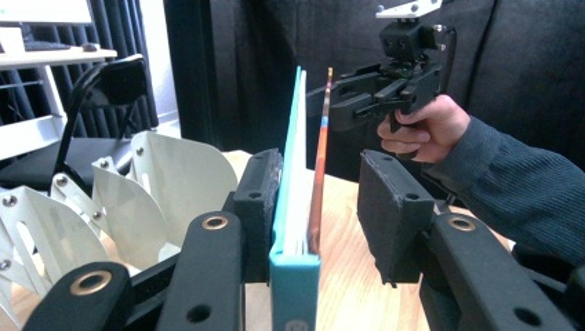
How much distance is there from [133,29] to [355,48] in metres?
1.628

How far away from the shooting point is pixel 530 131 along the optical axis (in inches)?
43.33

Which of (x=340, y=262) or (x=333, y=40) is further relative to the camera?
(x=333, y=40)

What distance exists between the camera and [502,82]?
1.078 meters

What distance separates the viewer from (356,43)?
1.257 metres

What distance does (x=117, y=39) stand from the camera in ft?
6.410

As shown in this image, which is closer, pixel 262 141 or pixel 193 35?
pixel 193 35

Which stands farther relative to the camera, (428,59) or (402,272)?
(428,59)

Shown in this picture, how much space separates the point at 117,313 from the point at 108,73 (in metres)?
0.993

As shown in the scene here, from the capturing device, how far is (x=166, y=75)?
2.429m

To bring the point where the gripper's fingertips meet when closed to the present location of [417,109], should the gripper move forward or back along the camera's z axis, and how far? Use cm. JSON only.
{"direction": "forward", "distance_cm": 17.6}

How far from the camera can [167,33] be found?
4.248ft

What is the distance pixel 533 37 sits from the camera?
39.36 inches

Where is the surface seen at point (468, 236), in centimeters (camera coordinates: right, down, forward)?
(3.7, 1.5, 6.3)

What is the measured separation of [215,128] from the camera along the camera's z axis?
5.439 feet

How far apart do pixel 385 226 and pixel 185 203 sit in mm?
342

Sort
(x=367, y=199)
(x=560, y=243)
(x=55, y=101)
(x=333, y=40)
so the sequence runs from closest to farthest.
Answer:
(x=367, y=199) → (x=560, y=243) → (x=333, y=40) → (x=55, y=101)

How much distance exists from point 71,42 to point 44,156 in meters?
0.922

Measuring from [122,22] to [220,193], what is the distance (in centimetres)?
214.7

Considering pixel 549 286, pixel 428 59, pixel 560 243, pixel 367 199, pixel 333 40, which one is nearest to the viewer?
pixel 549 286

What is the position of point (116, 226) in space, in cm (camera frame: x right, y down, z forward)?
(-20.3, 7.0, 34.4)

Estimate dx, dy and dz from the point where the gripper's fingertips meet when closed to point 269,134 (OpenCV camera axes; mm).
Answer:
(-132, -177, 1506)

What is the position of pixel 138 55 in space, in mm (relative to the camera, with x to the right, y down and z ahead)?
(-521, -373, 1008)

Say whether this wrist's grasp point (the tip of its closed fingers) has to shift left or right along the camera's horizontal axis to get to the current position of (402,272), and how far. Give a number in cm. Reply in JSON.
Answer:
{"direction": "right", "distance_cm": 1.9}

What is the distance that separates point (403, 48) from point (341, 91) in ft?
0.244

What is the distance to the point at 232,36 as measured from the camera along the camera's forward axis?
58.85 inches

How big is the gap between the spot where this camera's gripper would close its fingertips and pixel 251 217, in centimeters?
4.3
